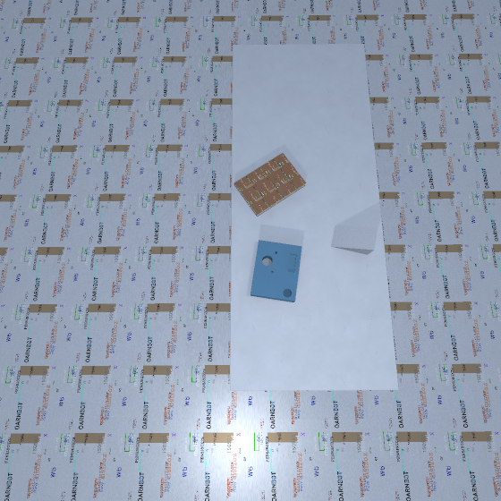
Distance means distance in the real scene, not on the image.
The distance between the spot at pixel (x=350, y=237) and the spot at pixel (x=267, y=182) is 341 mm.
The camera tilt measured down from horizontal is 76 degrees.
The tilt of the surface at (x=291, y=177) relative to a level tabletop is 0 degrees.
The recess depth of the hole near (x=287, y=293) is 17 mm.
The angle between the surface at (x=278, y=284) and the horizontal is 0 degrees.
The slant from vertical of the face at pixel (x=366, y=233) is 62 degrees.
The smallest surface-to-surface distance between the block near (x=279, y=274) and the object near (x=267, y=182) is 95 mm.
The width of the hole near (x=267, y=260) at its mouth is 35 mm.
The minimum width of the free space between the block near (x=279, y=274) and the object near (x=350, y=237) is 105 mm.
